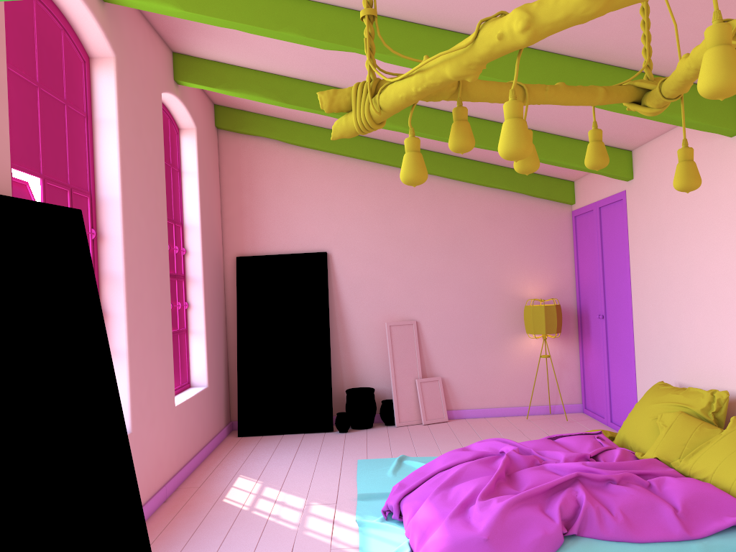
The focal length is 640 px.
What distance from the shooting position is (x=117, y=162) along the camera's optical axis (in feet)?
15.7

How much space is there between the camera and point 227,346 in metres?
8.12

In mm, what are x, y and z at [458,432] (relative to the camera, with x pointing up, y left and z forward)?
(-1719, -1041, 7355)

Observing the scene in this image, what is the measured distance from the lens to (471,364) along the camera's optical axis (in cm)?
813

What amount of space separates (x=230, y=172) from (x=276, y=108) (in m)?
1.10

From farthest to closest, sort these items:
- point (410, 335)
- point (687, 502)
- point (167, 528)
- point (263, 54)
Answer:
point (410, 335)
point (263, 54)
point (167, 528)
point (687, 502)

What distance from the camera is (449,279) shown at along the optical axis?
8.14 m

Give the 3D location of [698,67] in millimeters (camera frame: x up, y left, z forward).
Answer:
(723, -1111, 2139)

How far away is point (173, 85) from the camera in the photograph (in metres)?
6.27

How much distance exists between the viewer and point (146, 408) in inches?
200

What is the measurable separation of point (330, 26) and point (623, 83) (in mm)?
2398

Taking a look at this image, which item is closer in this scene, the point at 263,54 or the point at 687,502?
the point at 687,502

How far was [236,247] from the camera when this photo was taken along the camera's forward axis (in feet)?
26.7

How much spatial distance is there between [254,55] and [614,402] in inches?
207

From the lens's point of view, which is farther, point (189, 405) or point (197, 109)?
point (197, 109)

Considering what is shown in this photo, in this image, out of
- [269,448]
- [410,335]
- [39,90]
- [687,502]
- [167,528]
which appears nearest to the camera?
[687,502]

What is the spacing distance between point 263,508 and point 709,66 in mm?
4499

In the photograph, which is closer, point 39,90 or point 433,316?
point 39,90

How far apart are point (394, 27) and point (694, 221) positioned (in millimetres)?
2878

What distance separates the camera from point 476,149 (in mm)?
7521

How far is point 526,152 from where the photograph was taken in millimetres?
1843

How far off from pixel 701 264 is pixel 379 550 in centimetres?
336

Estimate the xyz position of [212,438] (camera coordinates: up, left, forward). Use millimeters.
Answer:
(-1729, 1739, 7125)
